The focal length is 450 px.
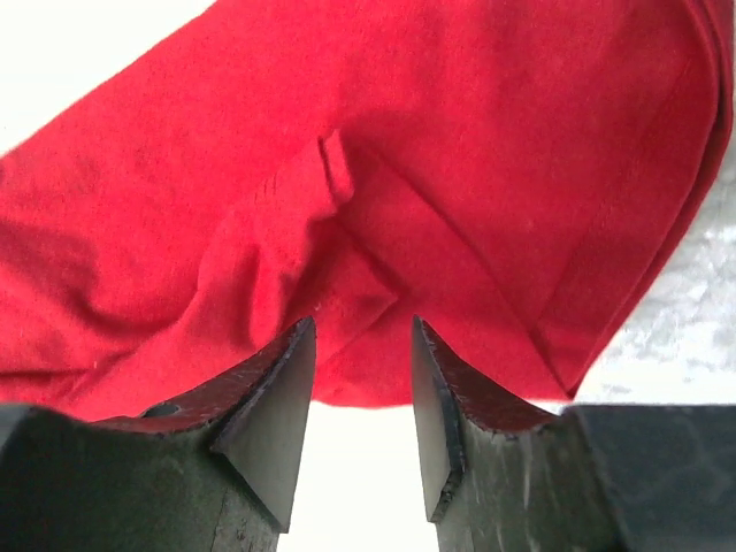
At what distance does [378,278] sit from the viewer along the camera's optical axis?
7.24 inches

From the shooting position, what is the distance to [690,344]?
18.6 cm

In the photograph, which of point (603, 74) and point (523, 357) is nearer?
point (603, 74)

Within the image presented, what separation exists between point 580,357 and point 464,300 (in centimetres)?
5.5

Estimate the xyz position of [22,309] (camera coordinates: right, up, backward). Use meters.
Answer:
(-0.144, -0.015, -0.181)

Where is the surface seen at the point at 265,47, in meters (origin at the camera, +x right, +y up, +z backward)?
(-0.040, 0.082, -0.162)

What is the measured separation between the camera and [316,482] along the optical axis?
0.232 m

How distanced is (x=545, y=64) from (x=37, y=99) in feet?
0.656

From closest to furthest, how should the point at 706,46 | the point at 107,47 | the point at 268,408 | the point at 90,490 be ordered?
the point at 90,490 → the point at 268,408 → the point at 706,46 → the point at 107,47

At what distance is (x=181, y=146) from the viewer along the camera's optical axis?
0.177m

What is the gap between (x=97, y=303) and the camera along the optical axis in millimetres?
182

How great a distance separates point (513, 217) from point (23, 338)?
0.670ft

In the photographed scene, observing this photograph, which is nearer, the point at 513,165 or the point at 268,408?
the point at 268,408

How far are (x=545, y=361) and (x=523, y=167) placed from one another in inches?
3.25

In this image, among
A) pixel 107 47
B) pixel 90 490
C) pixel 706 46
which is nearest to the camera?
pixel 90 490

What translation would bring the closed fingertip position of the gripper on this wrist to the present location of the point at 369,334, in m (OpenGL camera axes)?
(0.002, -0.007, -0.043)

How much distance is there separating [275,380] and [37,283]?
0.473 ft

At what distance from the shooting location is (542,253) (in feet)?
0.590

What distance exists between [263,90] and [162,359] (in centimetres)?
10.8

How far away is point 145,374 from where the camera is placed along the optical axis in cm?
17.4

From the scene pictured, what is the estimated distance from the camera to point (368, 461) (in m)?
0.224

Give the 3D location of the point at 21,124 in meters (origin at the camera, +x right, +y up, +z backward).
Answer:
(-0.149, 0.063, -0.187)

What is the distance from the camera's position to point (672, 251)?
0.173 m

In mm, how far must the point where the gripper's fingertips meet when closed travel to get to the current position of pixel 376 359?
49

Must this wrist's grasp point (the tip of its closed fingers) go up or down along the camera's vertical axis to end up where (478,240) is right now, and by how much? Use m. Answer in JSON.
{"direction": "up", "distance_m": 0.032}

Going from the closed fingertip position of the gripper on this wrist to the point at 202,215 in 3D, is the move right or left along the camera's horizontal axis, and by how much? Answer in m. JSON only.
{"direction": "left", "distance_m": 0.066}

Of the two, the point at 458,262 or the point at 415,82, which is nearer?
the point at 415,82
